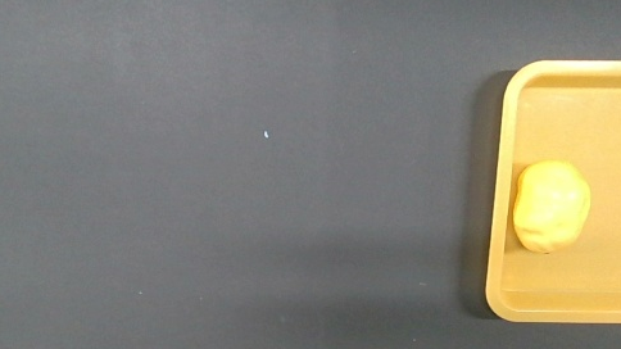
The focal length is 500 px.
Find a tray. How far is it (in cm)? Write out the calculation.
Position in the image: (585, 114)
Edges: (570, 320), (573, 61)
Size in pixels = √((573 - 570)² + (320 - 61)²) = 259 px
Physical size ≈ 26.1 cm
Depth = focal length · physical size / size in pixels = 500 · 26.1 / 259 = 50.4 cm
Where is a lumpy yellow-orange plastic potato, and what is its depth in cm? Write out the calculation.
Position in the image: (551, 208)
Edges: (552, 161), (552, 250)
Size in pixels = 250 - 161 = 89 px
Physical size ≈ 8.7 cm
Depth = focal length · physical size / size in pixels = 500 · 8.7 / 89 = 48.9 cm
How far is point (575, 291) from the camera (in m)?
0.535
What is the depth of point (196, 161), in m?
0.524
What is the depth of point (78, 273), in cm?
55.0
